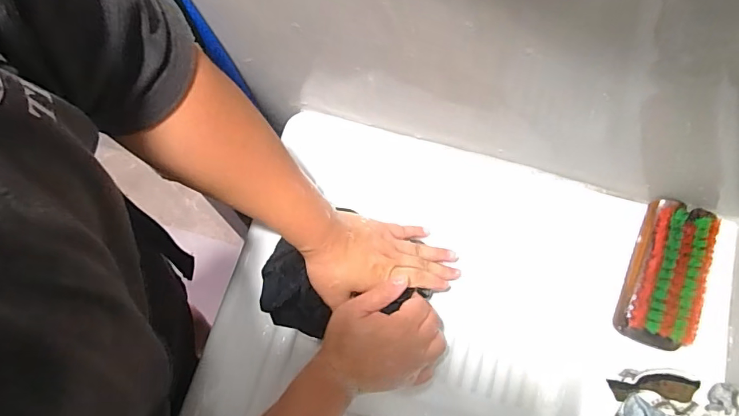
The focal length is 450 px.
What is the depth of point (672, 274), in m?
0.410
